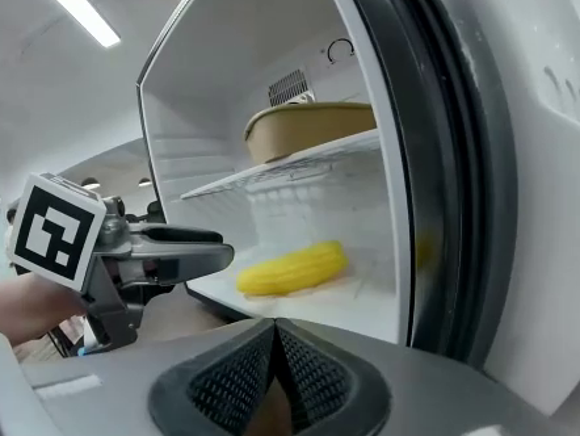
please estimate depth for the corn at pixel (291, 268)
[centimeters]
25.4 cm
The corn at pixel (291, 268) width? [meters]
0.053 m
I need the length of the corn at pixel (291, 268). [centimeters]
15.3 cm
